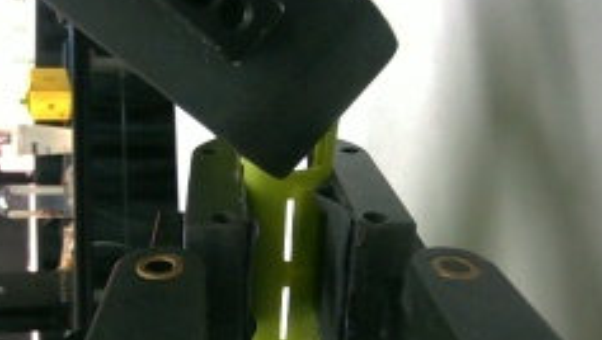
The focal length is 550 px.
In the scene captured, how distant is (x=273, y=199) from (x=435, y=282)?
1.25 inches

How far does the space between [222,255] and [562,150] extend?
85mm

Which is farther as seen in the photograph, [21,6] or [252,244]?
[21,6]

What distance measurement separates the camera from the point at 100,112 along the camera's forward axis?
6.171ft

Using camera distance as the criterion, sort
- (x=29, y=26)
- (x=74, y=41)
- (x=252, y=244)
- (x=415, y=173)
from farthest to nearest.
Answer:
(x=29, y=26), (x=74, y=41), (x=415, y=173), (x=252, y=244)

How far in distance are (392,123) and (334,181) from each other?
9.4cm

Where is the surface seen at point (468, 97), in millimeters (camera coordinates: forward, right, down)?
(154, 44, -19)

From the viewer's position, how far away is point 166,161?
197.2 cm

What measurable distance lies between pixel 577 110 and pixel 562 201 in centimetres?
2.0

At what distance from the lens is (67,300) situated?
1200 mm

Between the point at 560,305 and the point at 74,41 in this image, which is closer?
the point at 560,305

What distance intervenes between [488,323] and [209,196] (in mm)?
44

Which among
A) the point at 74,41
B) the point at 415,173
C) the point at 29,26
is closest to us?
the point at 415,173

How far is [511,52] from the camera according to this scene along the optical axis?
141 mm

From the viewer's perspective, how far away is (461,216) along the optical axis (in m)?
0.157

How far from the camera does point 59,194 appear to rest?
1.373m

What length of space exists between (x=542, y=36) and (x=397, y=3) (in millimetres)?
61

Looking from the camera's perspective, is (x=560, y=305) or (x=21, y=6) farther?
(x=21, y=6)

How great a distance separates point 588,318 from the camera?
12.1cm

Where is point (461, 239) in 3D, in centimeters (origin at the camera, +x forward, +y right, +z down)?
(15.7, 4.3, 2.0)

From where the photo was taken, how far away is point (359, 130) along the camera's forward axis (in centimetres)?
20.8

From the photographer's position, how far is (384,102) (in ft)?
0.631

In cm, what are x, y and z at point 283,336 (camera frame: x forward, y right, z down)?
(9.8, -0.3, 3.0)
